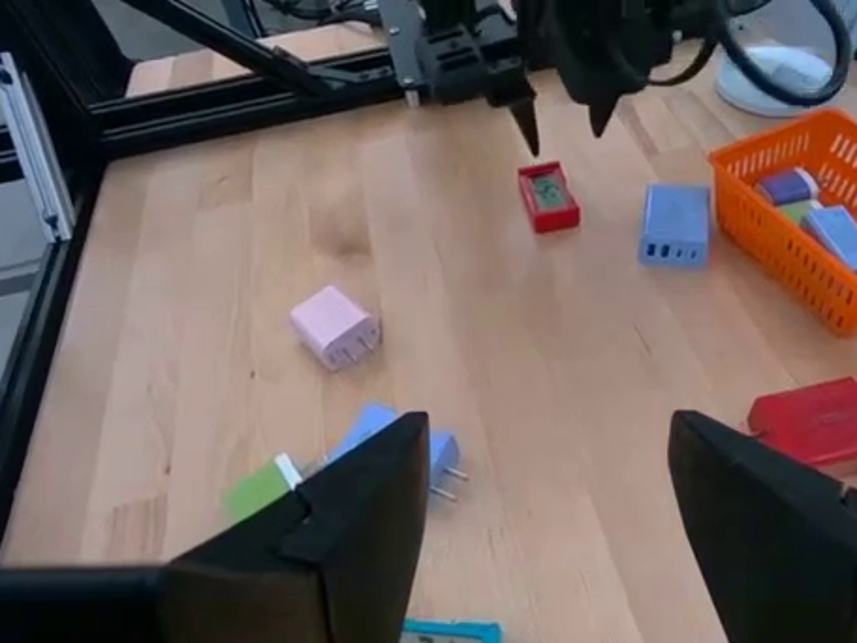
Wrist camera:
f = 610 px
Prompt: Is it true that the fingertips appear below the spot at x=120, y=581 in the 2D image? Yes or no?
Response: No

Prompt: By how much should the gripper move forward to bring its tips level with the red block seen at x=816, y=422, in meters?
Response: 0.187 meters

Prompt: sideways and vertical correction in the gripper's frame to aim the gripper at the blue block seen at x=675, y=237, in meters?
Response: 0.108 meters right, then 0.028 meters down

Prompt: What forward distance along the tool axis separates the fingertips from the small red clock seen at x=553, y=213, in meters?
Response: 0.362 meters

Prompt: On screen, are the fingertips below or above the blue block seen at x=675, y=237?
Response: Below

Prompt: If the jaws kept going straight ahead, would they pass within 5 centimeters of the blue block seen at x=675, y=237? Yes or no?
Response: No

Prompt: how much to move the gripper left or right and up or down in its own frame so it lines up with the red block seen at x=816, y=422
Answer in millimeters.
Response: 156 millimeters right, then 99 millimeters down

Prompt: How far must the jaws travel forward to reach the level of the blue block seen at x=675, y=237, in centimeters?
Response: 31.3 centimeters

